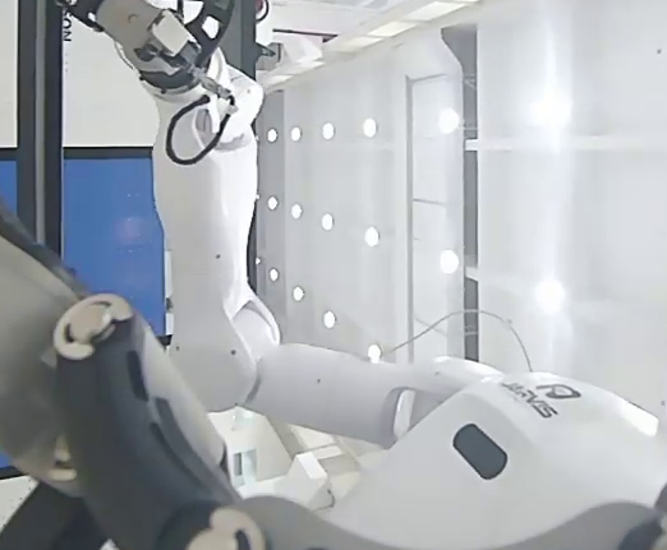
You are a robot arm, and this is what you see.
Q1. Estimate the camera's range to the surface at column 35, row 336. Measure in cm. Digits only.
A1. 9.3

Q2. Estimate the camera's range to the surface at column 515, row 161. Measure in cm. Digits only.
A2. 552.0

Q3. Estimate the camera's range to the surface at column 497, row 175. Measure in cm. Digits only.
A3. 570.1

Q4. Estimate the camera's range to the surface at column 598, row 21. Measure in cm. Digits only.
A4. 475.3

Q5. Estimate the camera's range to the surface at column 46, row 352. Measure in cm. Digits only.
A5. 9.3

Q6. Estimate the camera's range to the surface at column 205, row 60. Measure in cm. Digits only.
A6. 55.7

